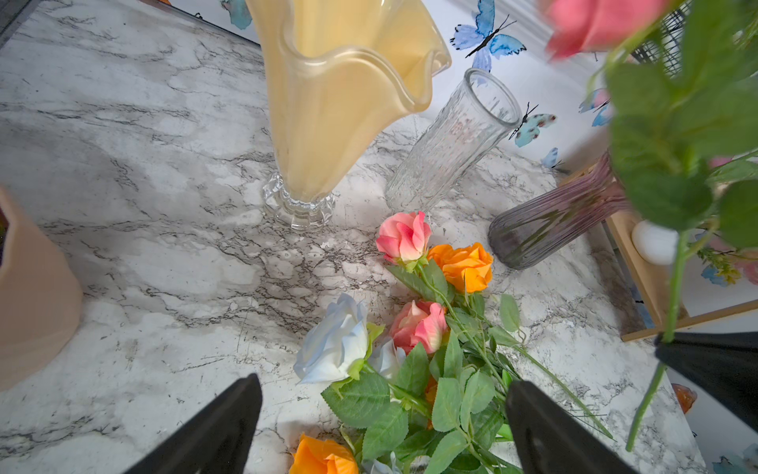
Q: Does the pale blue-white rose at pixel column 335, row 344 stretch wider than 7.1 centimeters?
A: no
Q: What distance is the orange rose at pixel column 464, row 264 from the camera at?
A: 32.2 centimeters
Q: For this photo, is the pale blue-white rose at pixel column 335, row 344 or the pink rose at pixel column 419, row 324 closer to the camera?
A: the pale blue-white rose
